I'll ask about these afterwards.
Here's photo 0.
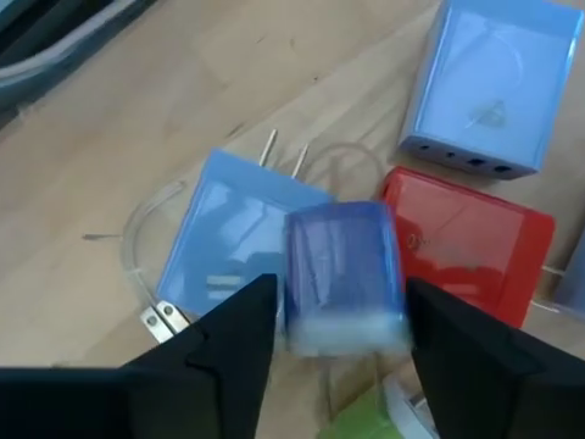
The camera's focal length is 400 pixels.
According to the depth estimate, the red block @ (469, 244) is 128 mm from the camera.
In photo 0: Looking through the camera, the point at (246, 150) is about 162 mm away.
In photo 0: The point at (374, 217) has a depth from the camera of 103 mm.
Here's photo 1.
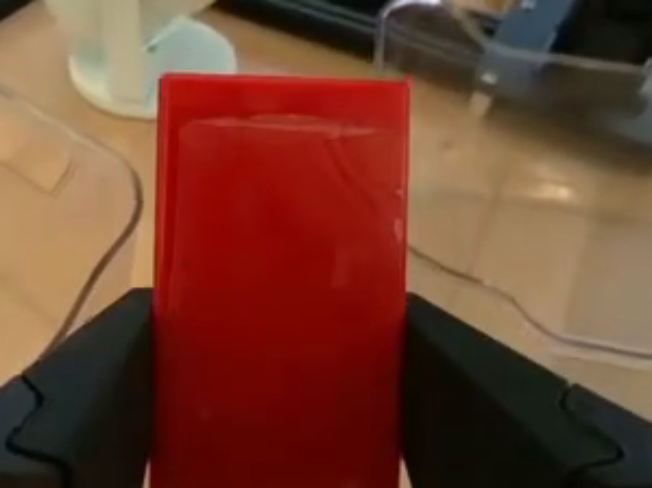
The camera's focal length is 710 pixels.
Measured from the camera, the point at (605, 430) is 71 mm away.
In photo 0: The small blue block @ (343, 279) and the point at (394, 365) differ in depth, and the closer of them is the small blue block @ (343, 279).
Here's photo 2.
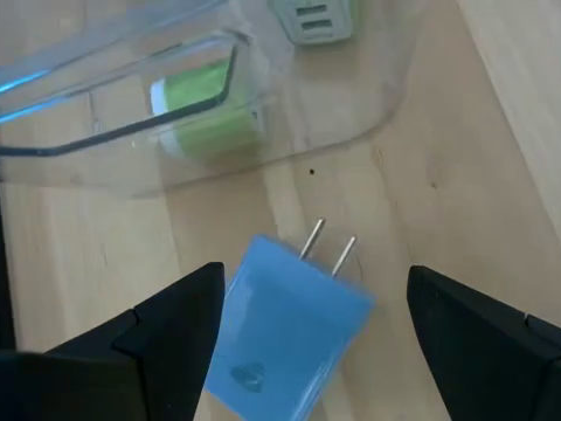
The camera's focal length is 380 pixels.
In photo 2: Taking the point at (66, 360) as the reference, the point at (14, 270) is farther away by 149 mm.
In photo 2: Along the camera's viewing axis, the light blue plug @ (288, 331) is 124 mm out.
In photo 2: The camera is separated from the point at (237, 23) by 173 mm.
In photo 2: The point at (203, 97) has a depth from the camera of 138 mm.
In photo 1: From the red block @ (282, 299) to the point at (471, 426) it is 29 mm.
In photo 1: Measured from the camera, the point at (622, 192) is 417 mm away.
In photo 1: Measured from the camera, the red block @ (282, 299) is 97 mm away.
